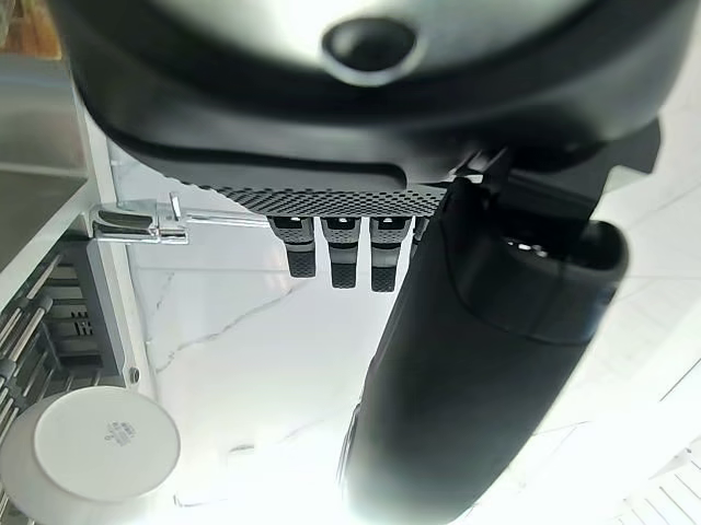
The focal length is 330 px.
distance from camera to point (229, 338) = 69.0 cm
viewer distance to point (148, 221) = 41.8 cm
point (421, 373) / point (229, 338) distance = 70.1 cm
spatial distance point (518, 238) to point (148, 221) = 47.6 cm
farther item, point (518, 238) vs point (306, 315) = Point (306, 315)
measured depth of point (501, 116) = 4.8 cm
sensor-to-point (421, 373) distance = 6.5 cm
